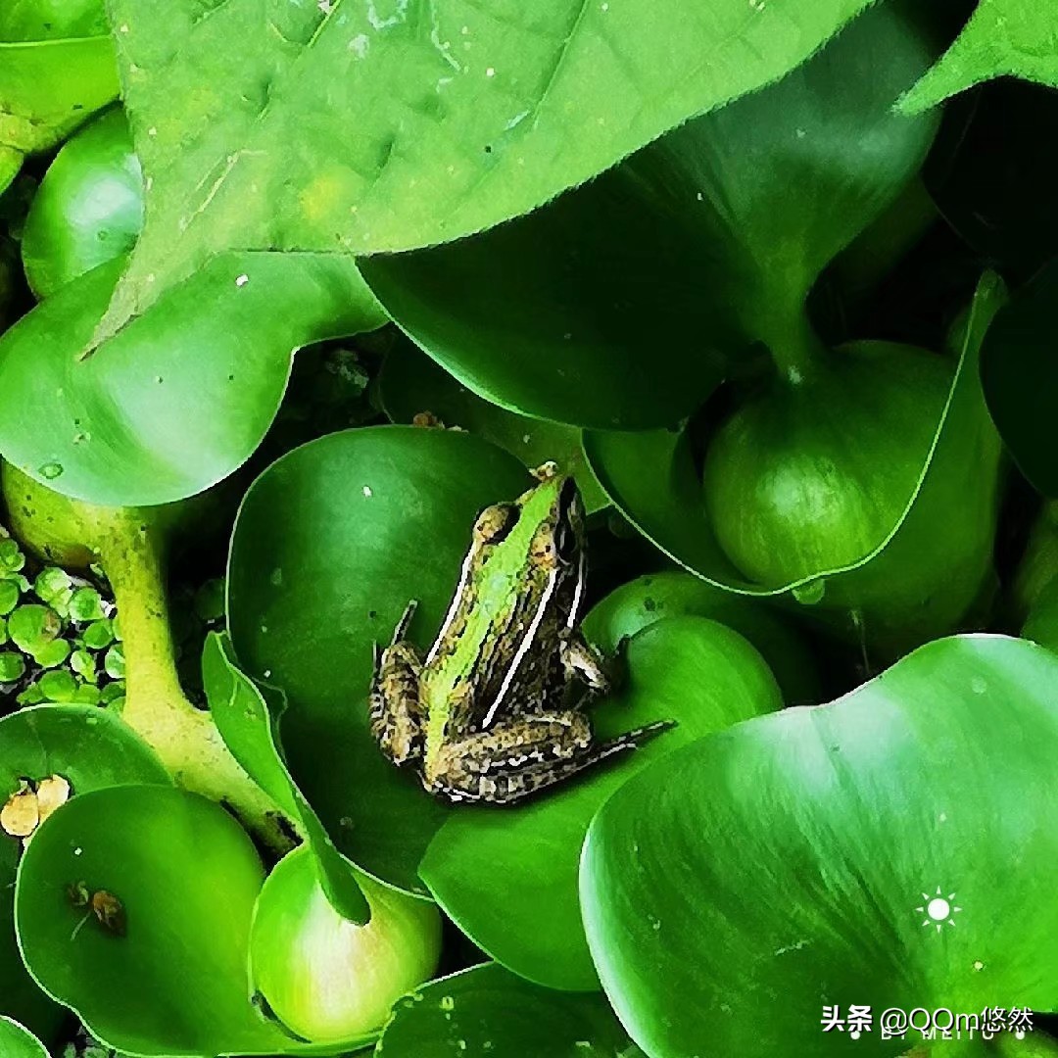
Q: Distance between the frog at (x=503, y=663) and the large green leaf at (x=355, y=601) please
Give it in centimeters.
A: 3.4 cm
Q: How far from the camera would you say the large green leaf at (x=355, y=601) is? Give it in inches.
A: 8.6 in
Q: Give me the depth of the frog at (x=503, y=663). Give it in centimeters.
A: 24.6 cm
